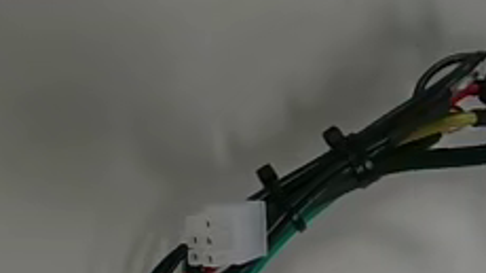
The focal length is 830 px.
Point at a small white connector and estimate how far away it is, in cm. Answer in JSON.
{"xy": [229, 233], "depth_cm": 20.0}
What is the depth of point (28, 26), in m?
0.246
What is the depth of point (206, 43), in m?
0.244
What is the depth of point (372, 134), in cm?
21.4
